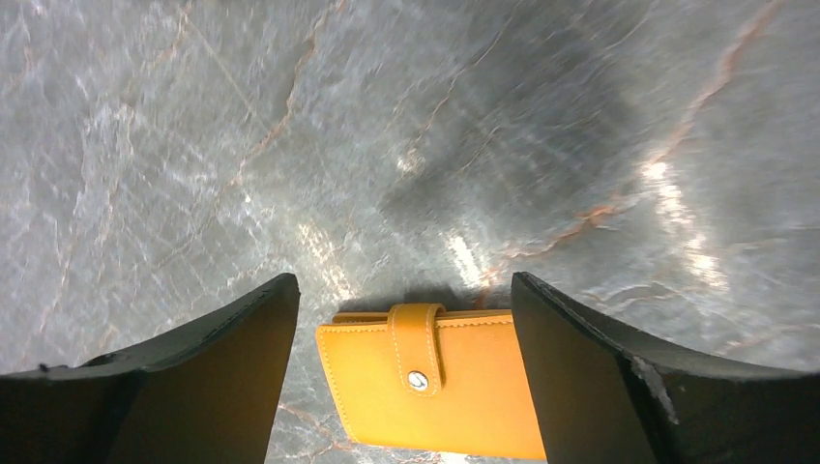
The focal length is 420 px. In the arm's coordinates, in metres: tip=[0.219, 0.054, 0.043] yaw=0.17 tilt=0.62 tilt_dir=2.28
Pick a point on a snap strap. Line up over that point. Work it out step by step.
Snap strap: pixel (411, 318)
Where the gripper would land: (434, 245)
Gap right in the image ~ -0.005 m
Gap up in the image ~ -0.028 m
Image right, in the arm's axes = (cos(yaw), sin(yaw)) = (cos(0.17), sin(0.17)) = (0.986, 0.169)
Image up, in the arm's axes = (-sin(yaw), cos(yaw)) = (-0.169, 0.986)
Move = gap right * image right + gap up * image up = -0.005 * (0.986, 0.169) + (-0.028) * (-0.169, 0.986) = (0.000, -0.028) m
Goal = tip + move = (0.219, 0.054) + (0.000, -0.028) = (0.219, 0.026) m
Distance to move = sqrt(0.000**2 + (-0.028)**2) = 0.028 m
Lined up already (within 0.02 m)? 0.028 >= 0.02, so no
